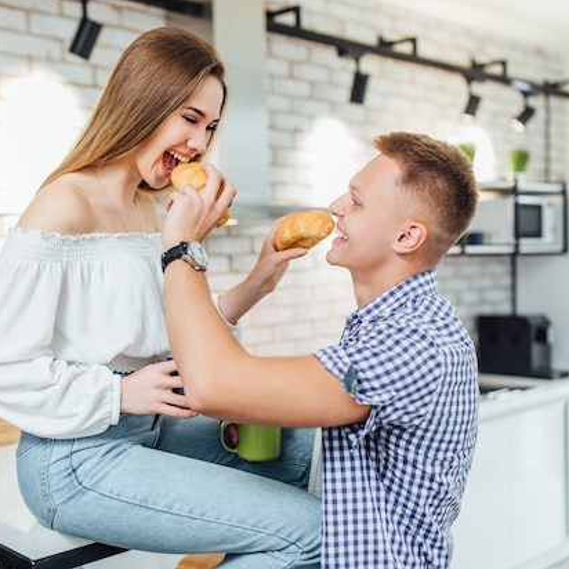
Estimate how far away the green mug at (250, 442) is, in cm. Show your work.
Opposite edges: (220, 440), (281, 446)
Real size: about 11.7 cm
Size in pixels = sqrt((281 - 220)^2 + (446 - 440)^2) = 61 px
Focal length: about 870 px
Depth = focal length * real size / size in pixels = 870 * 11.7 / 61 = 166.9 cm
